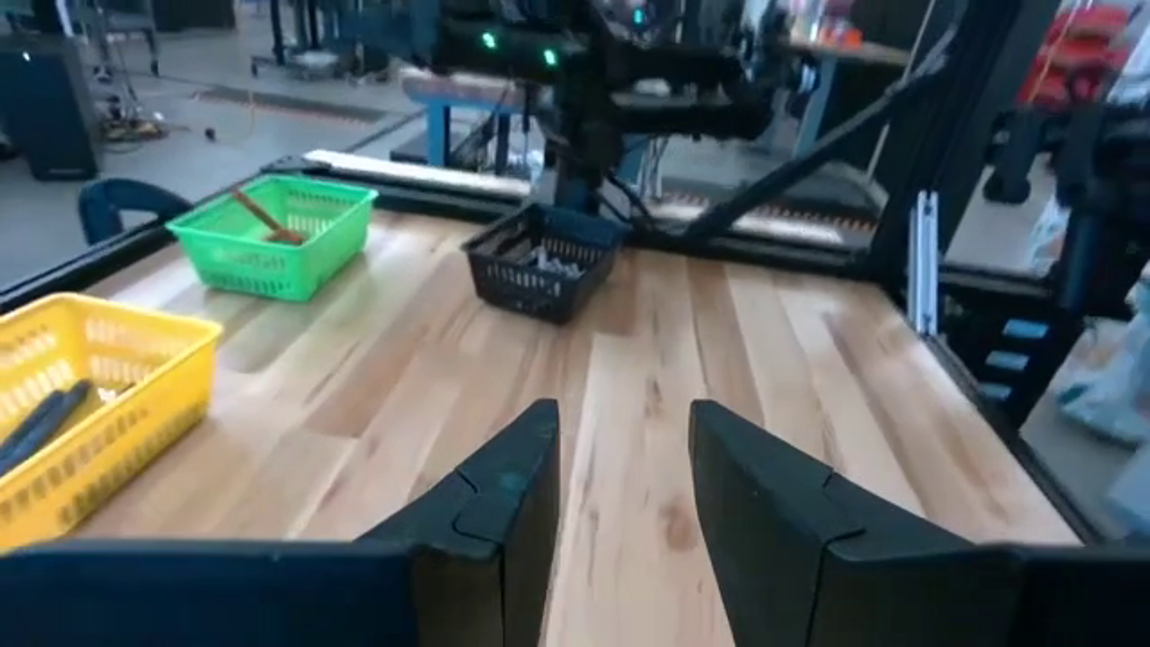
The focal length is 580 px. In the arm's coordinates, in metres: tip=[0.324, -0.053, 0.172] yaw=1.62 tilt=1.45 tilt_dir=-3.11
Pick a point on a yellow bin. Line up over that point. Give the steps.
Yellow bin: pixel (78, 338)
Going straight down, the gripper lands: below the image
Gap right in the image ≈ -0.303 m
Gap up in the image ≈ 0.222 m
Image right, in the arm's axes = (cos(yaw), sin(yaw)) = (cos(1.62), sin(1.62)) = (-0.049, 0.999)
Image up, in the arm's axes = (-sin(yaw), cos(yaw)) = (-0.999, -0.049)
Move = gap right × image right + gap up × image up = -0.303 × (-0.049, 0.999) + 0.222 × (-0.999, -0.049) = (-0.207, -0.314) m
Target = tip + move = (0.324, -0.053) + (-0.207, -0.314) = (0.117, -0.367) m
Distance to move = √((-0.207)² + (-0.314)²) = 0.376 m
Already lined up (within 0.02 m)? 0.376 ≥ 0.02, so no
